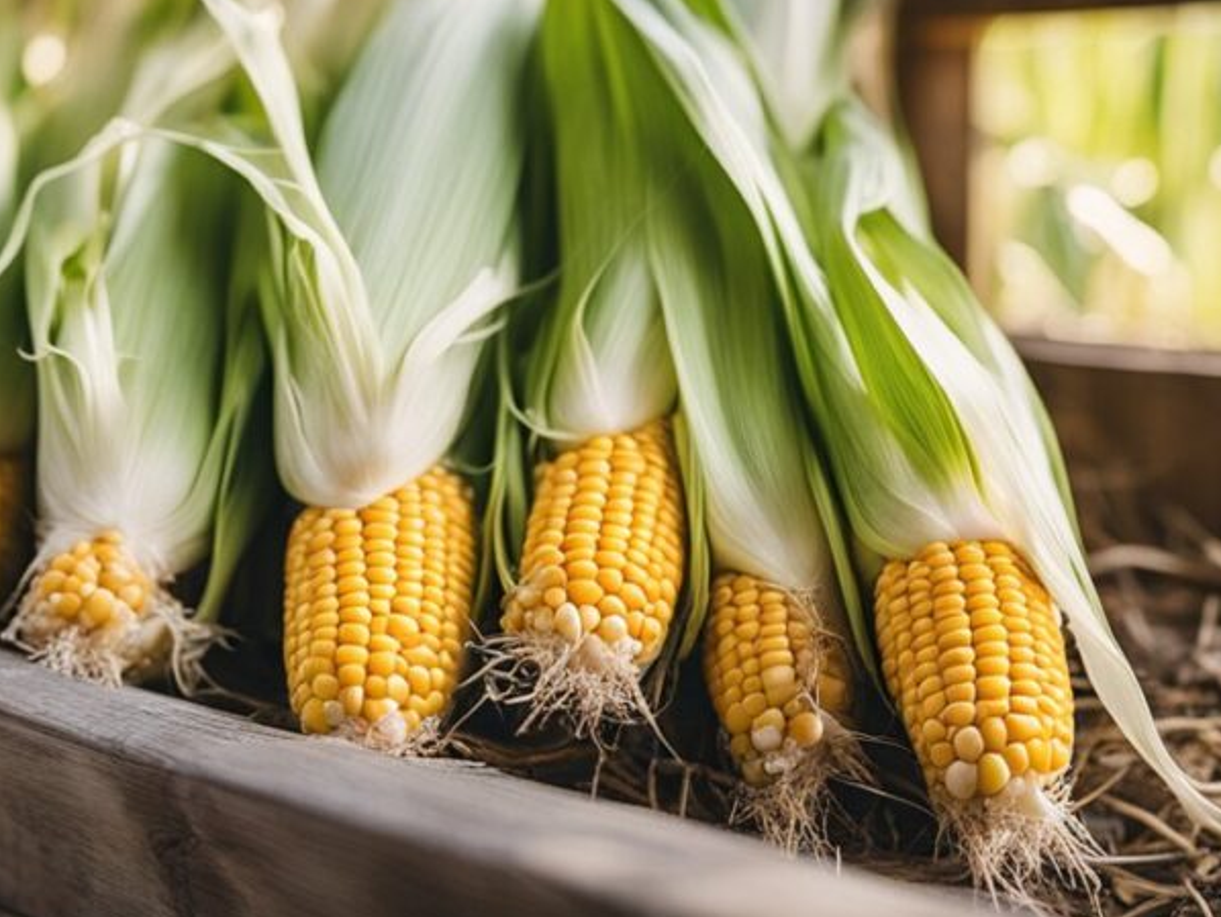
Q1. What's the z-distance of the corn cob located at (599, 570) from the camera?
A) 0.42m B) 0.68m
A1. A

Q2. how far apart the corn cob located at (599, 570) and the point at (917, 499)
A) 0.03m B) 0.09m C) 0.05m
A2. B

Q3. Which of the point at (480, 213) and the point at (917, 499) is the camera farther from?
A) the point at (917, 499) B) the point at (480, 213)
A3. B

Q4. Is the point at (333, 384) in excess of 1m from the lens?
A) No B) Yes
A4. A

